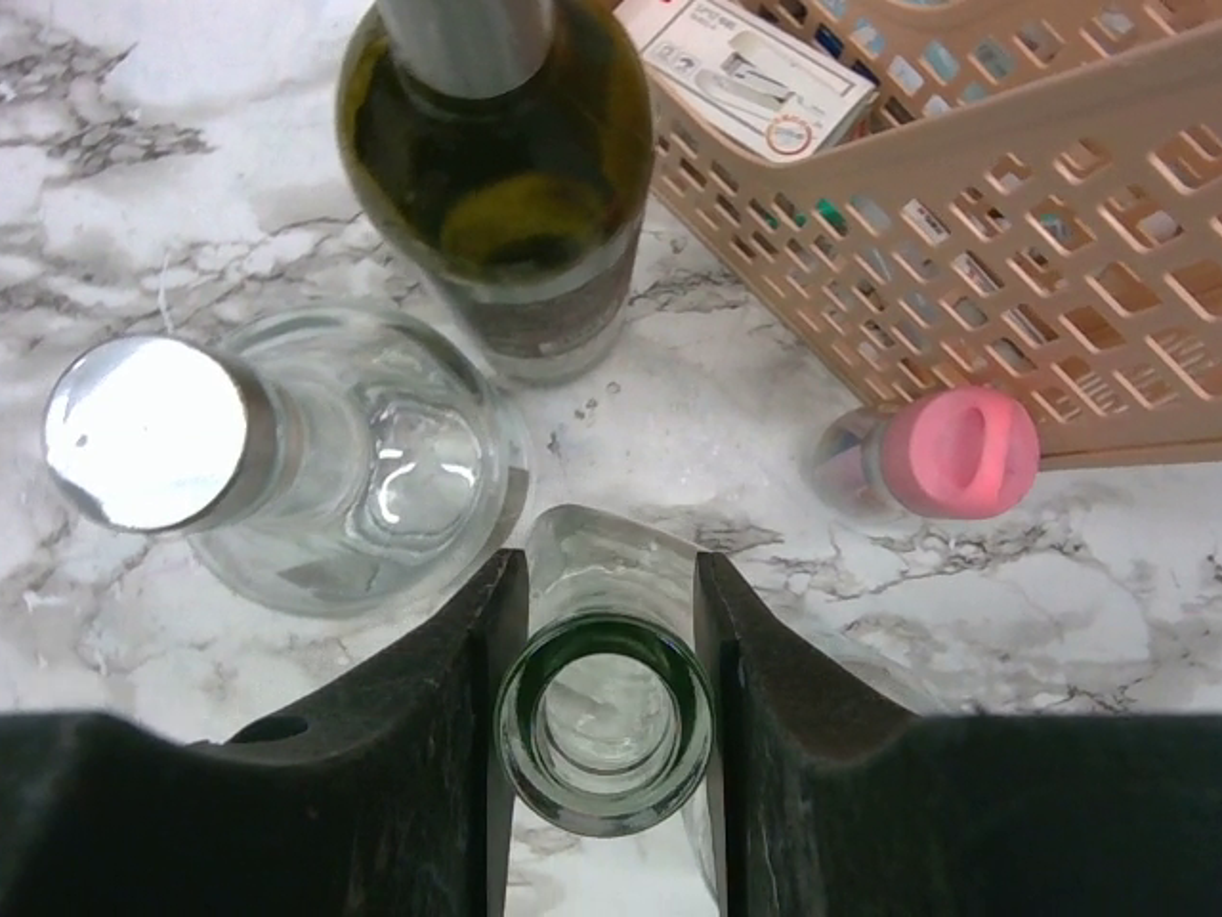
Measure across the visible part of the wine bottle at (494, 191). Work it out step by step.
Real span ≈ 6.5 cm
Edges: (356, 191), (646, 191)
Span in pixels = 646 - 356 = 290 px
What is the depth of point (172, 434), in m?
0.132
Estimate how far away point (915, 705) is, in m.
0.375
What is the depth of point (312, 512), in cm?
18.1
